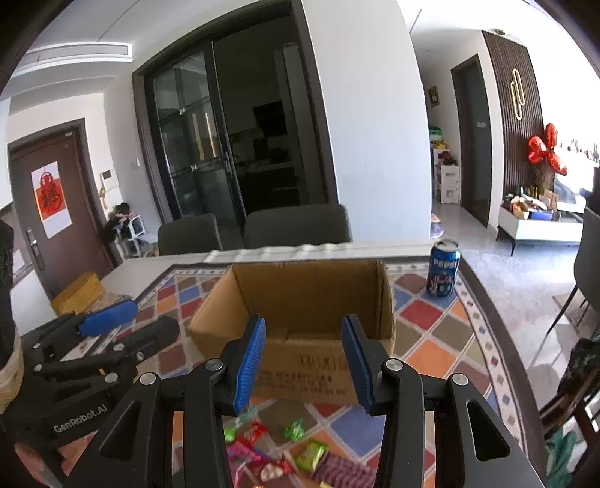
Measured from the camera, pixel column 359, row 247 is 26in away.
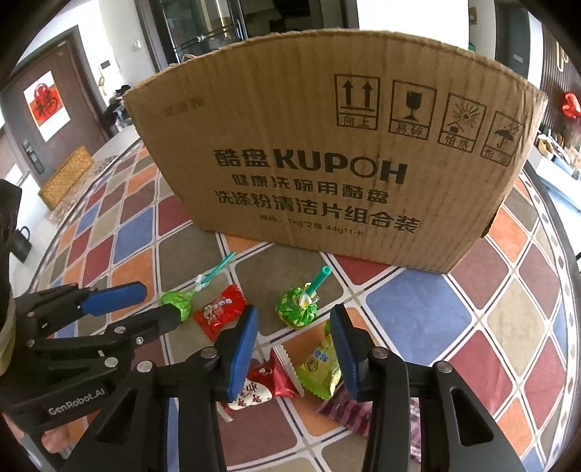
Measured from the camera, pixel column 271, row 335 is 6in away.
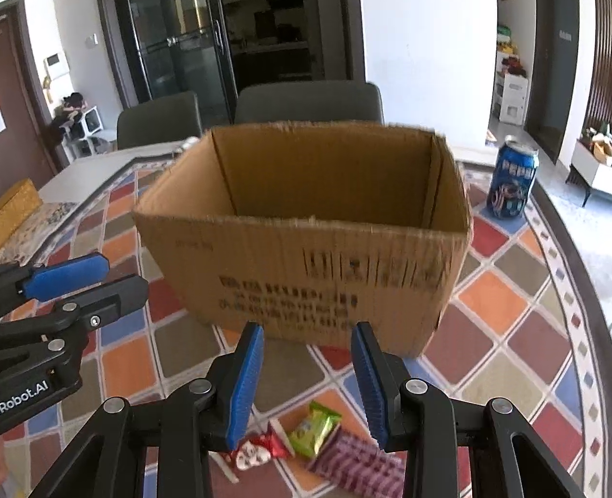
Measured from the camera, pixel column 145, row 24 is 49in away.
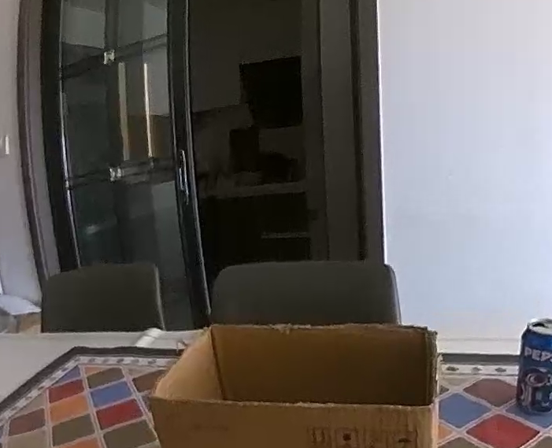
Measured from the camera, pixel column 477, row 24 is 54in away.
